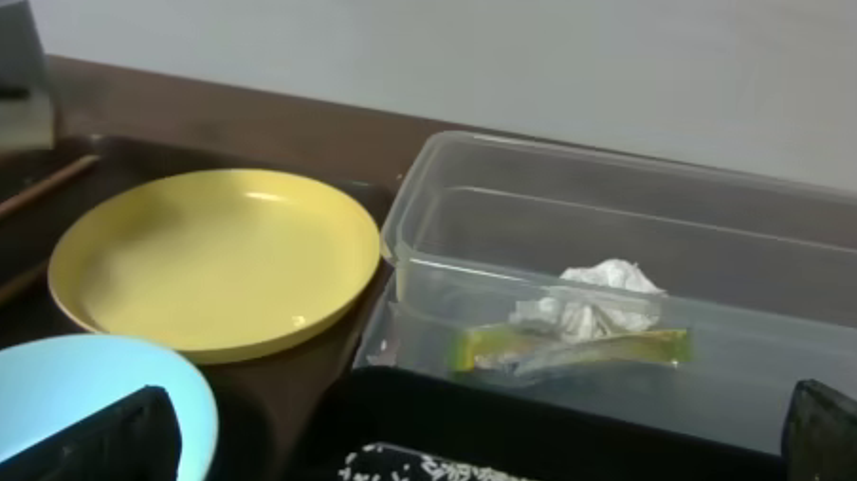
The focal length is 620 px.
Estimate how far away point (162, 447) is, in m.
0.093
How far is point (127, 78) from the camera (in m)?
0.627
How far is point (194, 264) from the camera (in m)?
0.376
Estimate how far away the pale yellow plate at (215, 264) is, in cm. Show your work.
Real size ~ 17.9 cm
Opposite edges: (50, 267), (374, 267)
Size in the image = 374 - 50 = 324 px
Distance = focal length * real size / size in the image = 620 * 17.9 / 324 = 34.3 cm
